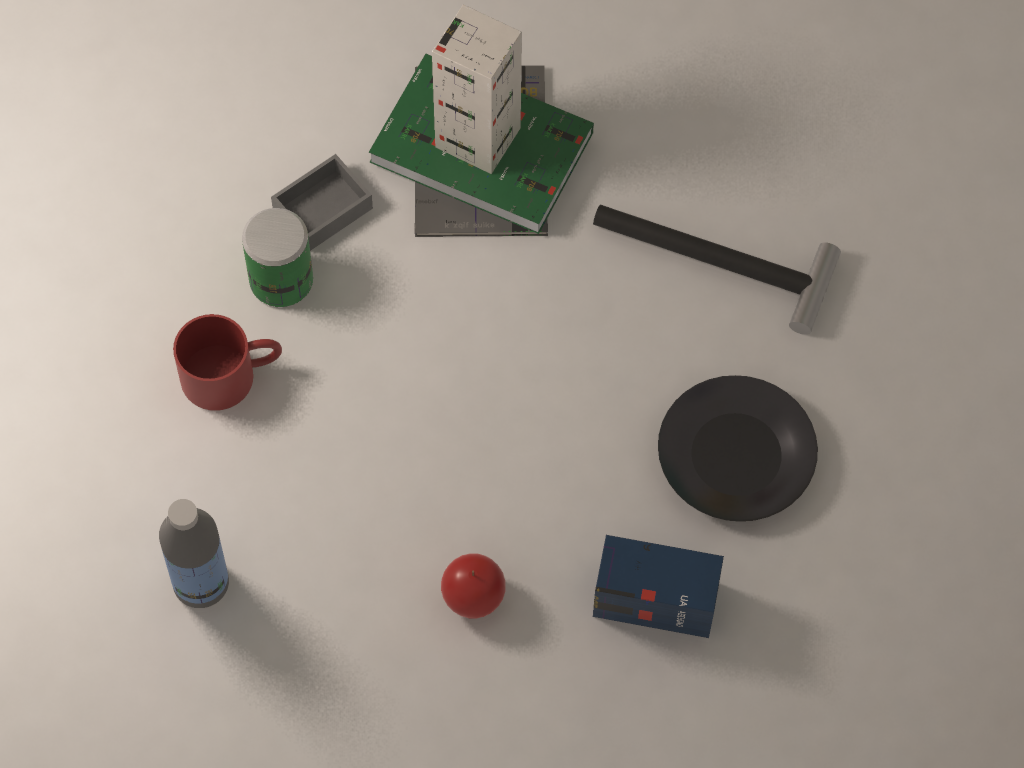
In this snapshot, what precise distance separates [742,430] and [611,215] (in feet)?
0.99

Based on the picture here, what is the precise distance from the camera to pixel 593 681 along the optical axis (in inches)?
117.95

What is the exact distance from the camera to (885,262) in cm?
321.8

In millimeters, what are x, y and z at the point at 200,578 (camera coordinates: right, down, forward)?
(-332, 207, 2952)

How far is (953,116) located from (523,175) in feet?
1.72

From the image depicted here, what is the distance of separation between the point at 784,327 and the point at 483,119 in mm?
421

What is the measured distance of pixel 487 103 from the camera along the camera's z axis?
3086 millimetres

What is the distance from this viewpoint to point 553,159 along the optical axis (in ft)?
10.61

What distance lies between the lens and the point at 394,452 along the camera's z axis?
3.11 m

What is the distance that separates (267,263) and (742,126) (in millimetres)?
609

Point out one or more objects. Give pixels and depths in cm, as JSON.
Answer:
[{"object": "can", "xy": [278, 257], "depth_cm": 309.1}, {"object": "book", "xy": [515, 175], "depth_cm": 322.5}]

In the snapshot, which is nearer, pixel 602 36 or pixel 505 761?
pixel 505 761

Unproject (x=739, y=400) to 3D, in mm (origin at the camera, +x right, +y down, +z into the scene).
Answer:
(257, 19, 3130)

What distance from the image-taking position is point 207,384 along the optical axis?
120.82 inches

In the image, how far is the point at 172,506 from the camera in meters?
2.87

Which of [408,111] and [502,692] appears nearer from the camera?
[502,692]

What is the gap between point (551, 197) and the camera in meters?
3.21
